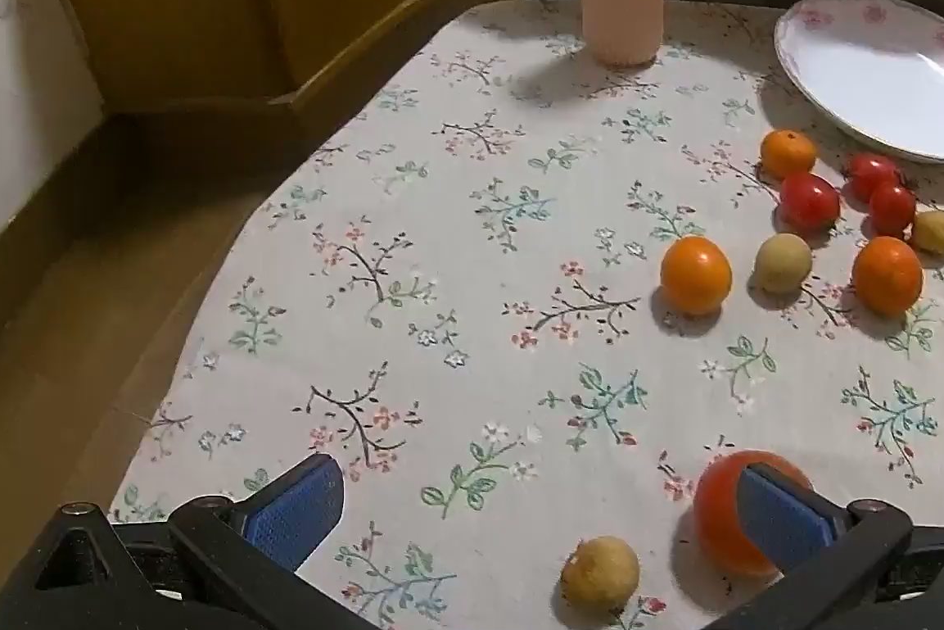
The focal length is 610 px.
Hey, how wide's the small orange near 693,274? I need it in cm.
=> 3 cm
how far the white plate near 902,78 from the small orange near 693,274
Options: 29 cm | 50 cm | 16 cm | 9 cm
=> 29 cm
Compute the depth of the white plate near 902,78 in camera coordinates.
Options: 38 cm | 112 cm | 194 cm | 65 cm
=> 38 cm
